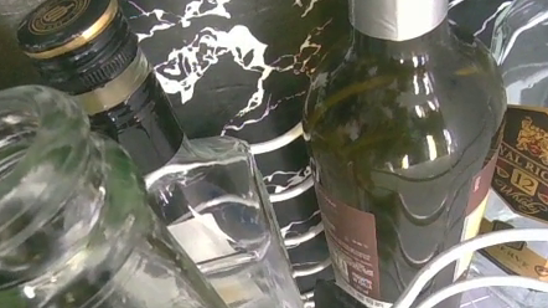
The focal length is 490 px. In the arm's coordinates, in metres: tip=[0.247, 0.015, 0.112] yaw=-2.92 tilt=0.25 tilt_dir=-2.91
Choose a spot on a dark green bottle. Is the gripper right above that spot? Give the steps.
Dark green bottle: pixel (394, 154)
Going straight down, the gripper lands at: (194, 211)
Gap right in the image ≈ 0.074 m
Gap up in the image ≈ 0.009 m
Image right, in the arm's axes = (cos(yaw), sin(yaw)) = (cos(-2.92), sin(-2.92)) = (-0.976, -0.220)
Image up, in the arm's axes = (-sin(yaw), cos(yaw)) = (0.220, -0.976)
Move = gap right · image right + gap up · image up = 0.074 · (-0.976, -0.220) + 0.009 · (0.220, -0.976) = (-0.070, -0.025) m
Goal = tip + move = (0.247, 0.015) + (-0.070, -0.025) = (0.177, -0.010) m
Distance to move = √((-0.070)² + (-0.025)²) = 0.074 m
Lined up (within 0.02 m)? 0.074 ≥ 0.02, so no
